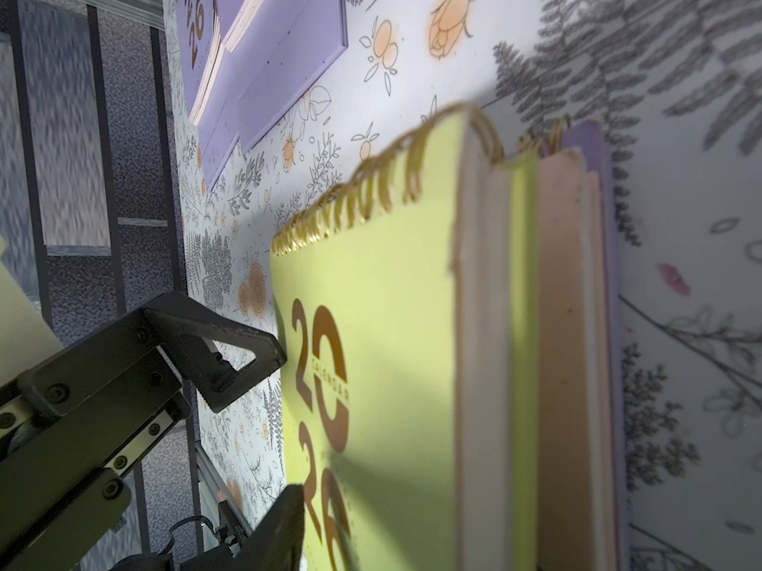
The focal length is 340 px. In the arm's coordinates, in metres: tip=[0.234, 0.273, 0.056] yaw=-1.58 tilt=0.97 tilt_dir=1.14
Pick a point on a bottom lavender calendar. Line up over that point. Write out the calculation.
Bottom lavender calendar: at (608, 264)
Where the gripper would land: (379, 502)
Error right in the picture: about 0.036 m
Error up in the picture: about 0.061 m
Picture right, in the arm's axes = (cos(yaw), sin(yaw)) = (cos(-1.58), sin(-1.58)) = (-0.009, -1.000)
Picture up, in the arm's axes = (-sin(yaw), cos(yaw)) = (1.000, -0.009)
Move = error right * picture right + error up * picture up = 0.036 * (-0.009, -1.000) + 0.061 * (1.000, -0.009) = (0.061, -0.037) m
New position = tip + move = (0.234, 0.273) + (0.061, -0.037) = (0.295, 0.236) m
Length of the move = sqrt(0.061^2 + (-0.037)^2) = 0.071 m
Lined up before moving (within 0.02 m)? 0.071 >= 0.02, so no
